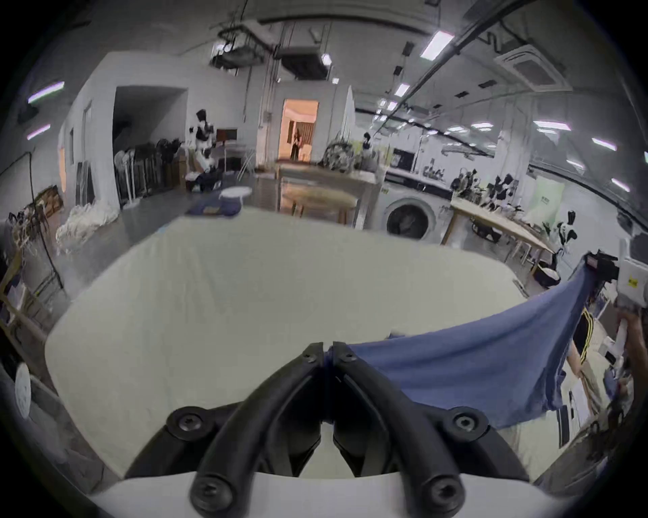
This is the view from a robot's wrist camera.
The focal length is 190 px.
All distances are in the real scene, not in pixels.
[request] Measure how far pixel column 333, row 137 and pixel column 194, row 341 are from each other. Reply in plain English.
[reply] Roughly 6.38m in a straight line.
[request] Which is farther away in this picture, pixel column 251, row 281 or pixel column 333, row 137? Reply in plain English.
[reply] The farther one is pixel column 333, row 137.
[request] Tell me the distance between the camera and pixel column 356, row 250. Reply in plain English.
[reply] The depth is 0.78m.
